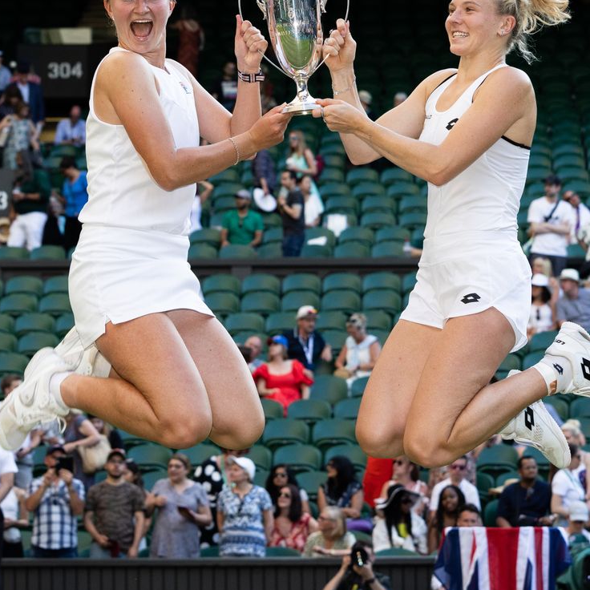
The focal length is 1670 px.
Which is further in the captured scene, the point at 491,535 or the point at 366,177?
the point at 366,177

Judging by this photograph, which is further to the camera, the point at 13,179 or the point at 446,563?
the point at 13,179

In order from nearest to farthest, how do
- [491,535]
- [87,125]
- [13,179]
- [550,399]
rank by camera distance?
[87,125] → [491,535] → [550,399] → [13,179]

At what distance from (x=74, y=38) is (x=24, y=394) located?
17.1 m

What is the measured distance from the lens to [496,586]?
39.0ft

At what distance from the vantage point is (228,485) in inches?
533

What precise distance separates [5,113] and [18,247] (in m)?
2.72

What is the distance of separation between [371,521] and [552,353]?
7399 mm

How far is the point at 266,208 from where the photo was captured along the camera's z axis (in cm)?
1834

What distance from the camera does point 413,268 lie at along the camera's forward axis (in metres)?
17.4

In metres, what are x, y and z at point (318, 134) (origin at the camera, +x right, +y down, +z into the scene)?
(0.31, -2.08, 21.57)

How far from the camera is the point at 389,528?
13.7 meters

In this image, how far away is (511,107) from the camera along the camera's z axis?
20.4ft

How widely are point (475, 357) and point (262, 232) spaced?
40.1 ft

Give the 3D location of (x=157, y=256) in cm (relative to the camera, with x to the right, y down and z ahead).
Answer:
(-52, -14, 628)

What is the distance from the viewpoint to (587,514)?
44.1 feet

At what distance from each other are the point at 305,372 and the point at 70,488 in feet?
9.27

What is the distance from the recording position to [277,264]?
17.6 metres

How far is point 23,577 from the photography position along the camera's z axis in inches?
537

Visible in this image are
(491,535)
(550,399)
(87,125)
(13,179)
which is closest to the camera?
(87,125)

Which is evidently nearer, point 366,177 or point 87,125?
point 87,125

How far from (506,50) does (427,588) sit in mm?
7562

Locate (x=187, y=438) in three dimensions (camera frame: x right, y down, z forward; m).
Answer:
(-0.38, 0.52, 6.00)
